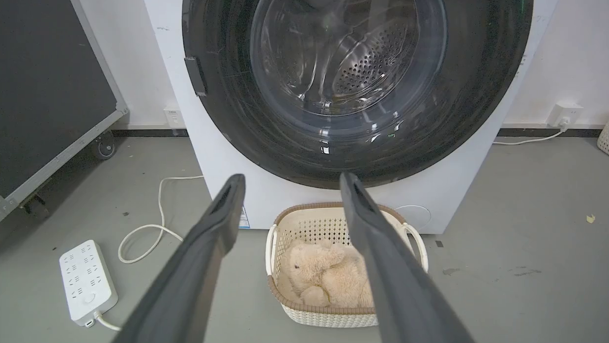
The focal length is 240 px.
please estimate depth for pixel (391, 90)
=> ~17.4in
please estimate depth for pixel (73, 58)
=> ~31.6in
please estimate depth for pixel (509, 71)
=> ~13.1in
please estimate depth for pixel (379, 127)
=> ~18.2in
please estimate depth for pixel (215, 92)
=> ~15.6in
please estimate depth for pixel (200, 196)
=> ~32.6in
